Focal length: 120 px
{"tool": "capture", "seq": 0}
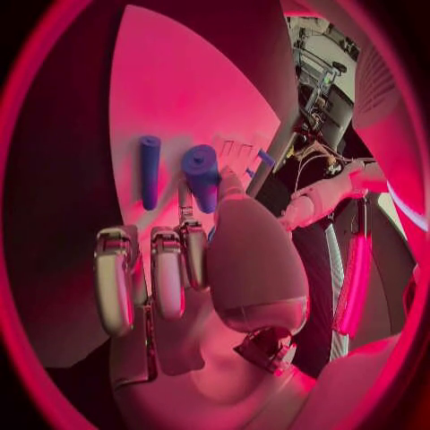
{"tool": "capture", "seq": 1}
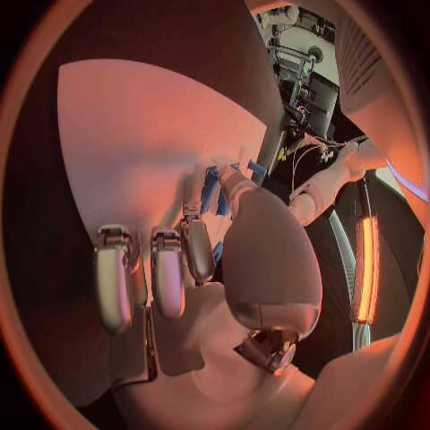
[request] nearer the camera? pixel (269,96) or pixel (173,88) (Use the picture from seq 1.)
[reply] Closer: pixel (173,88)
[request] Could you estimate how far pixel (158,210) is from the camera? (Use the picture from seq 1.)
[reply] 10.6 cm, roughly.
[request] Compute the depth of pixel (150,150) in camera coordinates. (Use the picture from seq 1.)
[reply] 7.6 cm from the camera.
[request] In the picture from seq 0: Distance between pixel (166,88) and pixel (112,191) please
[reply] Approximately 7.3 cm.
